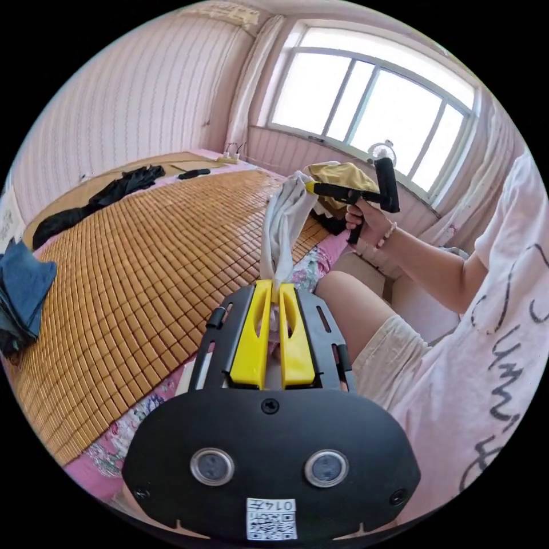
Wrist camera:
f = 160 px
(1) Depth estimate for the spot at pixel (319, 404), please. (Unit: meters) Leave out the unit.
Solution: 0.046
(2) Let me know the depth of the spot at pixel (189, 155). (Unit: meters) Leave out the unit.
Solution: 1.285
(3) For my depth test, please say which of the spot at pixel (168, 271) and the spot at pixel (205, 142) is the farther object.
Solution: spot at pixel (205, 142)
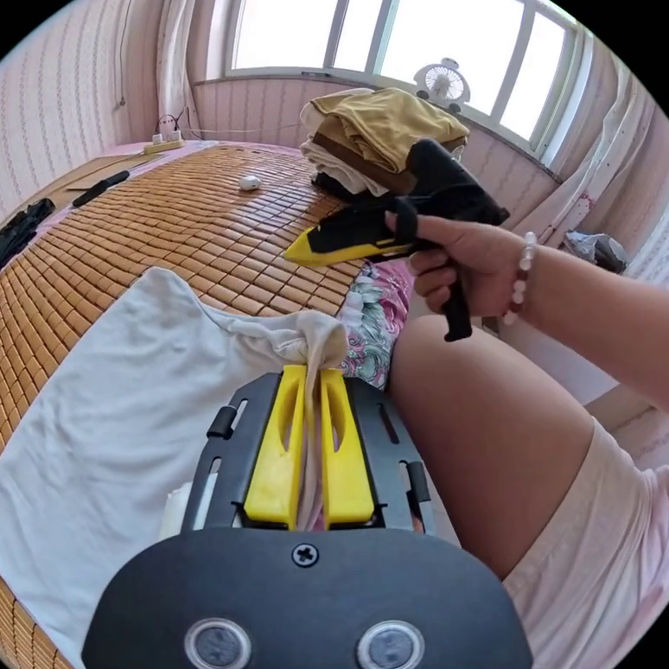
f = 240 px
(4) Depth estimate for the spot at pixel (520, 366), please. (Unit: meters) Leave out the unit.
Solution: 0.240
(5) Let me know the depth of the spot at pixel (107, 436). (Unit: meters) Leave out the unit.
Solution: 0.166
(6) For my depth test, please say which of the spot at pixel (238, 237) and the spot at pixel (429, 251) is the farther object.
Solution: spot at pixel (238, 237)
